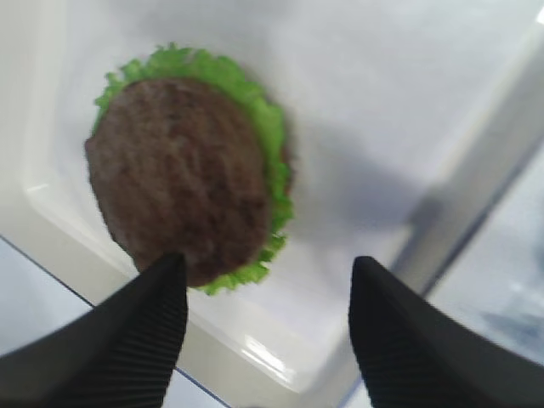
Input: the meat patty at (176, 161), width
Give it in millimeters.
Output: 75mm.
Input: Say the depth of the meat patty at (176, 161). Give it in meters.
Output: 0.153m.
